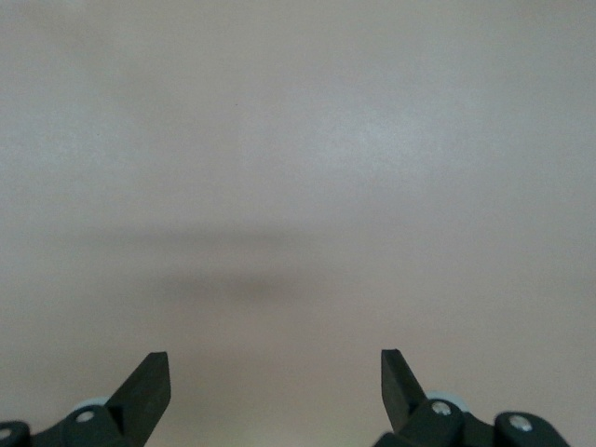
estimated depth of point 147,128	59 cm
estimated depth of point 132,20	57 cm
estimated depth of point 209,318	64 cm
estimated depth of point 440,189	60 cm
